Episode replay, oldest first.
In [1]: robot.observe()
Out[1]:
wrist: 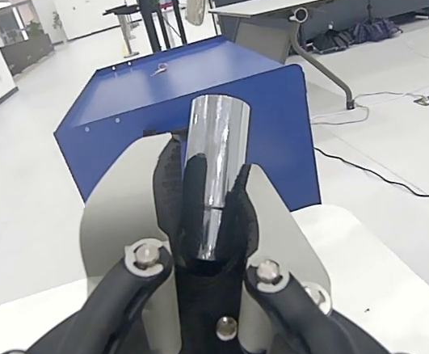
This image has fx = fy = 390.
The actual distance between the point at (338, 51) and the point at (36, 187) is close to 307.4cm.
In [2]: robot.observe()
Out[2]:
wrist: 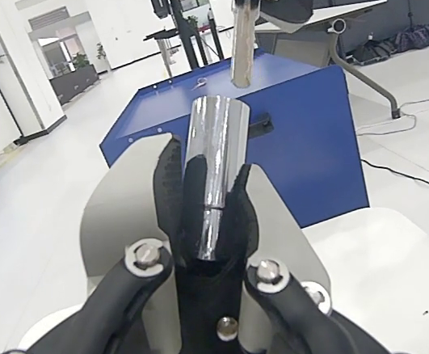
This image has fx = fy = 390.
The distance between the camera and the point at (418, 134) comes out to 219.4cm.
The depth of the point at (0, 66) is 554.2cm.
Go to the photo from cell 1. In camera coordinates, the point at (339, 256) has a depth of 51.6cm.
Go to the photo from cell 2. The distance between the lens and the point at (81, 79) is 750.5cm.
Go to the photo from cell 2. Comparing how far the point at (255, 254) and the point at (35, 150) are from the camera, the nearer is the point at (255, 254).
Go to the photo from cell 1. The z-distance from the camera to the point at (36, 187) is 261.3cm.
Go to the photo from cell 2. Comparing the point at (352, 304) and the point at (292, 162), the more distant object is the point at (292, 162).
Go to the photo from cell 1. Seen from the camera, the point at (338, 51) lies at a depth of 387.8cm.
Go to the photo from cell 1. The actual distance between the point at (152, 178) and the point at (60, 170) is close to 288.3cm.
